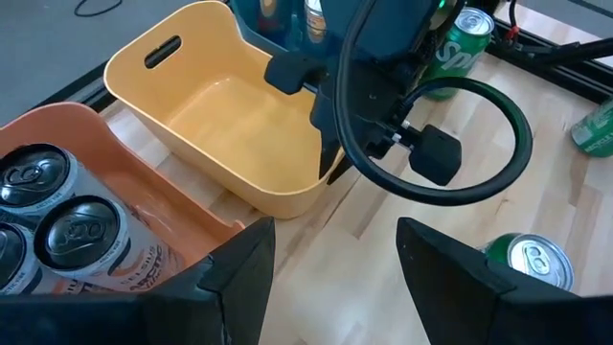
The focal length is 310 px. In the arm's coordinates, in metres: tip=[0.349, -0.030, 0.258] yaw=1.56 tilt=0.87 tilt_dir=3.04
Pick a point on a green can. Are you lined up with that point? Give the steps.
Green can: at (469, 34)
Where the gripper would land if it went straight down: (294, 311)
Offset right in the image ≈ 0.208 m
Offset up in the image ≈ 0.307 m
Image right, in the arm's axes = (cos(yaw), sin(yaw)) = (cos(1.56), sin(1.56)) = (0.011, 1.000)
Image up, in the arm's axes = (-sin(yaw), cos(yaw)) = (-1.000, 0.011)
Move = offset right × image right + offset up × image up = 0.208 × (0.011, 1.000) + 0.307 × (-1.000, 0.011) = (-0.305, 0.211) m
Target = tip + move = (0.349, -0.030) + (-0.305, 0.211) = (0.044, 0.181) m
Distance to move = √((-0.305)² + 0.211²) = 0.371 m
Lined up (within 0.02 m)? 0.371 ≥ 0.02, so no
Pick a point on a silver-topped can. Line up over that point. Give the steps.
Silver-topped can: at (524, 250)
Where the gripper would land if it went straight down: (294, 311)
Offset right in the image ≈ 0.188 m
Offset up in the image ≈ 0.034 m
Image right, in the arm's axes = (cos(yaw), sin(yaw)) = (cos(1.56), sin(1.56)) = (0.011, 1.000)
Image up, in the arm's axes = (-sin(yaw), cos(yaw)) = (-1.000, 0.011)
Move = offset right × image right + offset up × image up = 0.188 × (0.011, 1.000) + 0.034 × (-1.000, 0.011) = (-0.032, 0.188) m
Target = tip + move = (0.349, -0.030) + (-0.032, 0.188) = (0.317, 0.158) m
Distance to move = √((-0.032)² + 0.188²) = 0.191 m
Lined up before the move (within 0.02 m)? 0.191 ≥ 0.02, so no
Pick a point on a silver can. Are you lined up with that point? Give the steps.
Silver can: at (45, 176)
Where the gripper would land if it went straight down: (294, 311)
Offset right in the image ≈ -0.197 m
Offset up in the image ≈ 0.075 m
Image right, in the arm's axes = (cos(yaw), sin(yaw)) = (cos(1.56), sin(1.56)) = (0.011, 1.000)
Image up, in the arm's axes = (-sin(yaw), cos(yaw)) = (-1.000, 0.011)
Move = offset right × image right + offset up × image up = -0.197 × (0.011, 1.000) + 0.075 × (-1.000, 0.011) = (-0.077, -0.196) m
Target = tip + move = (0.349, -0.030) + (-0.077, -0.196) = (0.272, -0.226) m
Distance to move = √((-0.077)² + (-0.196)²) = 0.211 m
Lined up (within 0.02 m)? 0.211 ≥ 0.02, so no
